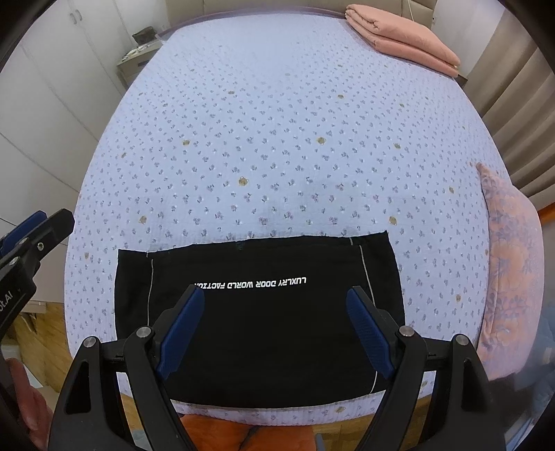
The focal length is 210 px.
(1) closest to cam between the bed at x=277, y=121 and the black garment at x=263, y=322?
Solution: black garment
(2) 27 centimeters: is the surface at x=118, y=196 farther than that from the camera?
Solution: Yes
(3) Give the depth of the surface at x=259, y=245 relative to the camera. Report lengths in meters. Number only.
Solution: 0.344
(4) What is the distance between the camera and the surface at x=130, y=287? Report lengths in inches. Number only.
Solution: 12.8
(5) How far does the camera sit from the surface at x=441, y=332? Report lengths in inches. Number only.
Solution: 13.9
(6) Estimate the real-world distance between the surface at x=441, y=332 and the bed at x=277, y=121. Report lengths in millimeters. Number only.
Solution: 676
